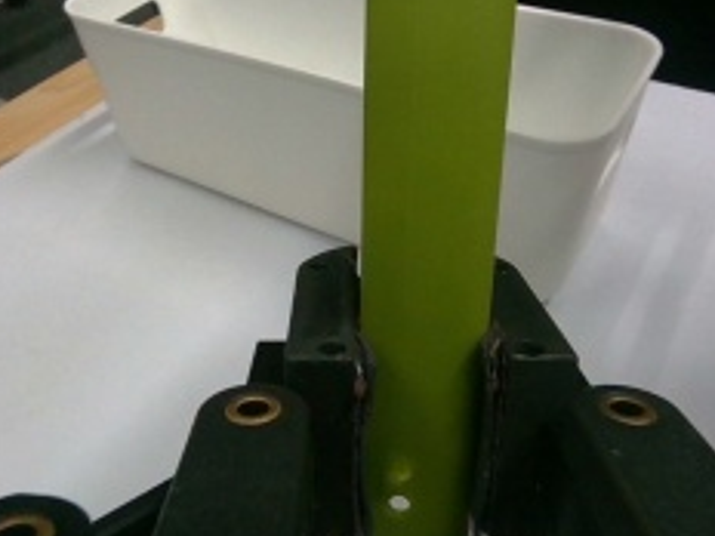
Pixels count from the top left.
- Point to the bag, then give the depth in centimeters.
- No bag in view, so I can't say.
- Where in the image can you see a white plastic bin?
- (303,84)
